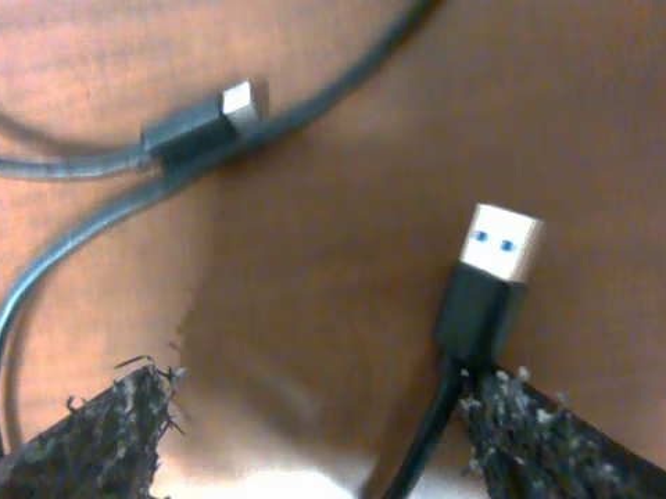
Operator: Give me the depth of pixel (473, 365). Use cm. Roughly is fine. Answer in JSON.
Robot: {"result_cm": 10}
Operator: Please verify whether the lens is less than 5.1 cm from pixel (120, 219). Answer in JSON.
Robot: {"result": false}
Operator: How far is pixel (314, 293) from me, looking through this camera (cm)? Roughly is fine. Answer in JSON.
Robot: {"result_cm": 10}
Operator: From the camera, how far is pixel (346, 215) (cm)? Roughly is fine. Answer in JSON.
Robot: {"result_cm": 10}
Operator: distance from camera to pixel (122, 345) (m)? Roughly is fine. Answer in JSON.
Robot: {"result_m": 0.11}
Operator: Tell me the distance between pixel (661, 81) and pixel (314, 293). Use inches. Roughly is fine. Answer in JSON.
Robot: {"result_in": 3}
